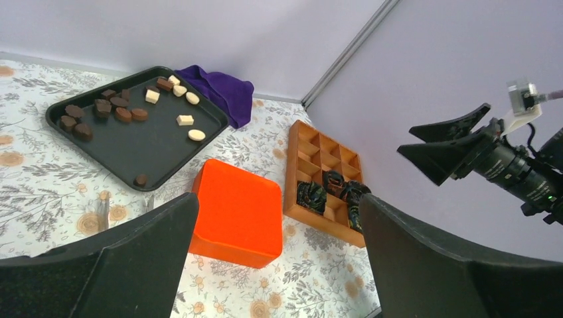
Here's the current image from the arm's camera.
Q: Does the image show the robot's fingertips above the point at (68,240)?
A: Yes
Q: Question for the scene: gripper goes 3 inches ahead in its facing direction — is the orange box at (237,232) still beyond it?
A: Yes
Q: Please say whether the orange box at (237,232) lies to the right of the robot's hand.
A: No
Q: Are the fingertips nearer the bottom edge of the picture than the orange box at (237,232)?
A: No
